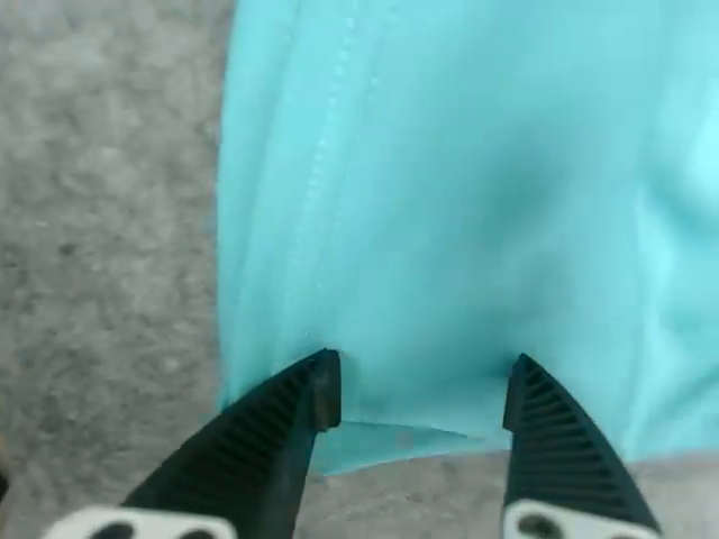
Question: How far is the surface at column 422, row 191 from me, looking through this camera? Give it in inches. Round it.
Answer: 4

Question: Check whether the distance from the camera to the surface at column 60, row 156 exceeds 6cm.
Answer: yes

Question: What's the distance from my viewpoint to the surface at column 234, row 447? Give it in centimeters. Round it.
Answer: 9

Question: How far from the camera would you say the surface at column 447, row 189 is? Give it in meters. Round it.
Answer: 0.11

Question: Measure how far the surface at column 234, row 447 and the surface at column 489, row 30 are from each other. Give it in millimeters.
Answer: 94

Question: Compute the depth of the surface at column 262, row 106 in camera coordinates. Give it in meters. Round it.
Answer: 0.10

